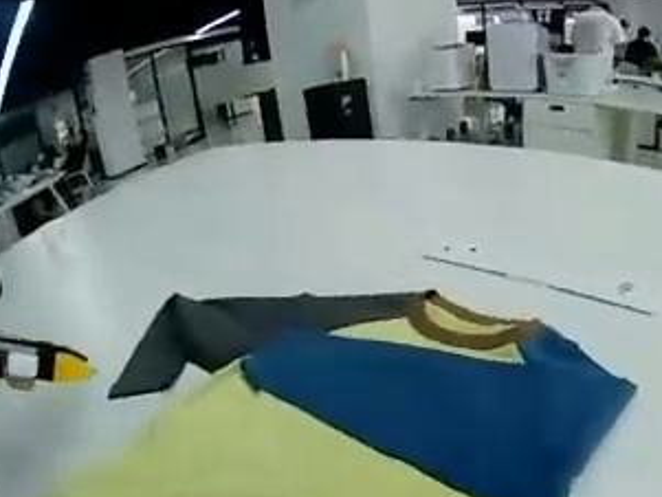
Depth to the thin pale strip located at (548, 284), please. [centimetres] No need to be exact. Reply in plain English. Relative to the camera, the thin pale strip located at (548, 284) sits at a depth of 46 centimetres.
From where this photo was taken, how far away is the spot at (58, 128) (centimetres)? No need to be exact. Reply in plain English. Along the camera's viewing axis, the spot at (58, 128) is 516 centimetres out.
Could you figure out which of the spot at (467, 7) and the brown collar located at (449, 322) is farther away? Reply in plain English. For the spot at (467, 7) versus the brown collar located at (449, 322), the deeper object is the spot at (467, 7).
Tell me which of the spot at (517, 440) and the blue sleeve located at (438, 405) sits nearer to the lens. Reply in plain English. Of the spot at (517, 440) and the blue sleeve located at (438, 405), nearest the camera position is the spot at (517, 440).
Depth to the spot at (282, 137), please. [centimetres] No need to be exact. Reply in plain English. The distance from the camera to the spot at (282, 137) is 345 centimetres.
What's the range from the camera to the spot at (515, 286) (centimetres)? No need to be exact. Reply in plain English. The range from the camera to the spot at (515, 286) is 47 centimetres.
